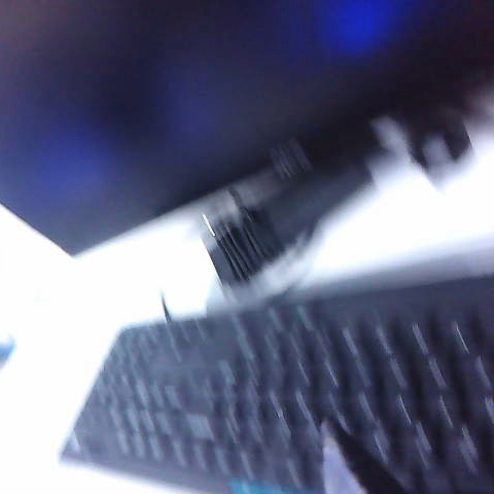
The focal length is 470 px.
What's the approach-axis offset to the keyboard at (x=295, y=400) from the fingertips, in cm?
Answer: 12.6 centimetres from the fingertips.
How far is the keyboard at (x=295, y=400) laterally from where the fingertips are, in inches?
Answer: Around 2.7 inches to the right.
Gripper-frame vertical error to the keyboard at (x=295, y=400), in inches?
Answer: The gripper should go 5.5 inches down.
